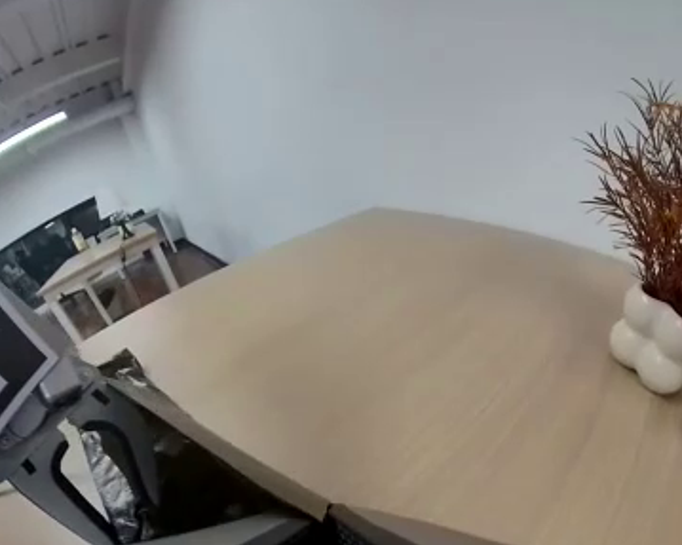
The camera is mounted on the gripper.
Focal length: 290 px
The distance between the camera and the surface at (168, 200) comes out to 13 feet.
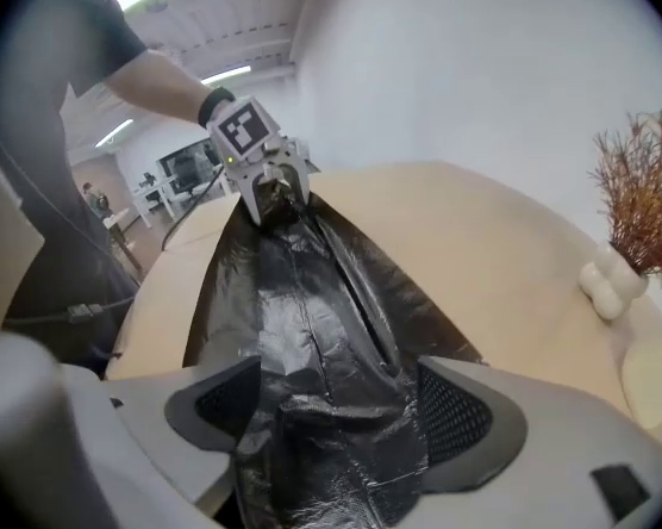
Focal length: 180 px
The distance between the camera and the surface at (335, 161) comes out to 7 feet.
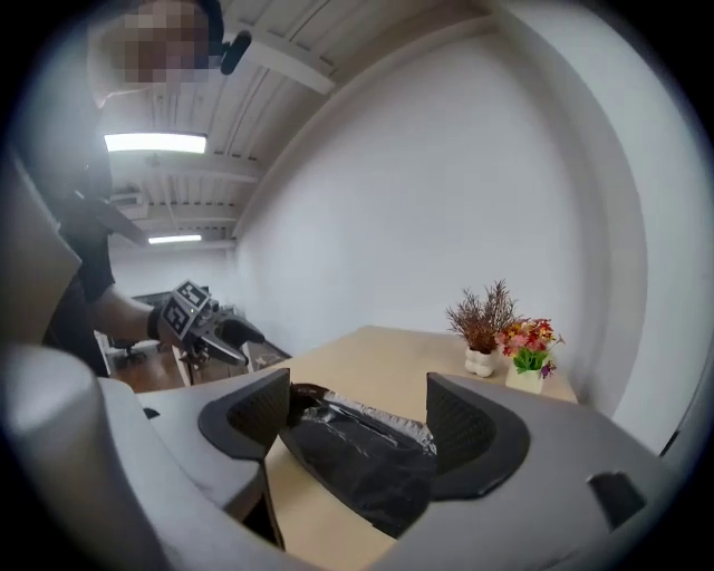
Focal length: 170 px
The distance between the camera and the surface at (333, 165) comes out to 4 feet.
